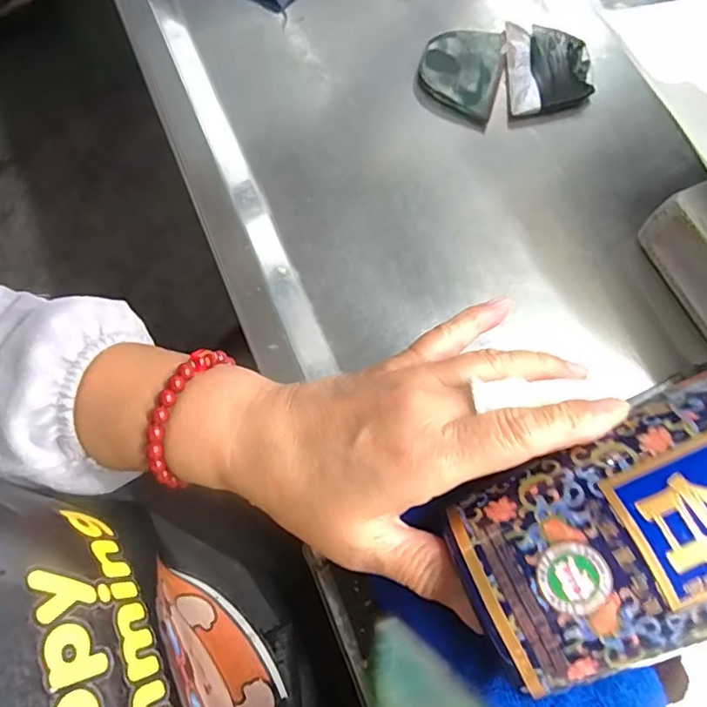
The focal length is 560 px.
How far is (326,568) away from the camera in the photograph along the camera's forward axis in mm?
286

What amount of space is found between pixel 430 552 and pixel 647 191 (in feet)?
1.022

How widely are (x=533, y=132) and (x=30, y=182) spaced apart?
40.65 inches

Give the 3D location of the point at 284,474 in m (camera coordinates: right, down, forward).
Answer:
(-0.028, 0.048, 0.223)

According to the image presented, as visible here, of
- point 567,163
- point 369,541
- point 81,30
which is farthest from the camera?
point 81,30

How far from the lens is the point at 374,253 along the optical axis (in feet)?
1.216

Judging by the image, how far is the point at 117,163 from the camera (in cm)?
112.1

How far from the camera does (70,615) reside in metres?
0.184

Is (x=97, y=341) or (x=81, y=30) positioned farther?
(x=81, y=30)

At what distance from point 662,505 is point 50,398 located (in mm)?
248

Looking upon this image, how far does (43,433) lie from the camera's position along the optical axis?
9.99 inches

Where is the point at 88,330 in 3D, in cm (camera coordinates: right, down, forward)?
(-12.7, -1.1, 26.8)

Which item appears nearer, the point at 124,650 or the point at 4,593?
the point at 4,593

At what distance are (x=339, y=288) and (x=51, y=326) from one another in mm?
167

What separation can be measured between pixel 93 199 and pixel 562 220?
37.47 inches

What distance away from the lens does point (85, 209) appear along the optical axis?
104.6cm

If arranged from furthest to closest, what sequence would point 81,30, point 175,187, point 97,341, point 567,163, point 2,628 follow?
point 81,30
point 175,187
point 567,163
point 97,341
point 2,628

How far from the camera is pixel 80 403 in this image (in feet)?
0.826

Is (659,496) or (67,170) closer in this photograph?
(659,496)

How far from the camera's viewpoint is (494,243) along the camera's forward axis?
378 mm

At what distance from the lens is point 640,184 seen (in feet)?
1.285

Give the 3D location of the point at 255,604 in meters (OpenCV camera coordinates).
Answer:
(-0.056, 0.143, 0.320)

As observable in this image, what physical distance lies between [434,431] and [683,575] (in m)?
0.091
